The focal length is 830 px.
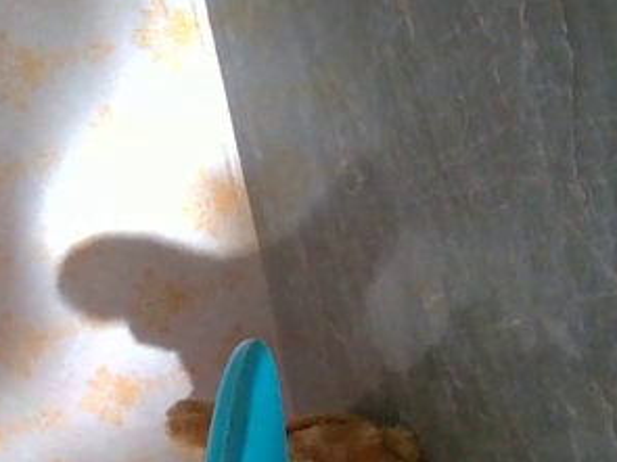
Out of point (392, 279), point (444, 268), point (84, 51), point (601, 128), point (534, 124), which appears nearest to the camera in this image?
point (601, 128)

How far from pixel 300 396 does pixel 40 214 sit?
0.912 feet

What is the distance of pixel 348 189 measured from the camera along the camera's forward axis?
0.49m

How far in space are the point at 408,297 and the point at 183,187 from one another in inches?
11.21

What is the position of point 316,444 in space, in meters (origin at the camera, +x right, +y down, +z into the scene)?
(0.004, 0.127, 0.488)

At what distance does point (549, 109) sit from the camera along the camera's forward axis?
0.30 metres

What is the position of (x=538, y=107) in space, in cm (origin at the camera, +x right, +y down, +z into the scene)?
(8.1, -4.4, 30.9)

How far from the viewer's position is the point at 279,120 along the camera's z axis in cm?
56.9

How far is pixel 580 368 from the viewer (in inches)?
13.01

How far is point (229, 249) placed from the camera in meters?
0.71

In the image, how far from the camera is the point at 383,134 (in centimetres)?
43.0

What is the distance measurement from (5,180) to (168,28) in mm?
176

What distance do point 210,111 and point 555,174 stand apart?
0.41 m

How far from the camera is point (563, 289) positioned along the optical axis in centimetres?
32.7

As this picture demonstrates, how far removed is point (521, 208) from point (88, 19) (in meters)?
0.41

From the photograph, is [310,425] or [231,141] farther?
[231,141]

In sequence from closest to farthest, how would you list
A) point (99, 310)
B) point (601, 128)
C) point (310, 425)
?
point (601, 128)
point (310, 425)
point (99, 310)

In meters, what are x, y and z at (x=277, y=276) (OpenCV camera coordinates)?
(-0.027, 0.039, 0.687)

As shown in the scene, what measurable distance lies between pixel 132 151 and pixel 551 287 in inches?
16.21

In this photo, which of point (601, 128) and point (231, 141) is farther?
point (231, 141)

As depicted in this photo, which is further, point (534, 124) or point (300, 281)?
point (300, 281)

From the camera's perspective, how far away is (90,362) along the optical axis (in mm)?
685

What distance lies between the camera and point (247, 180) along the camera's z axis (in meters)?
0.69
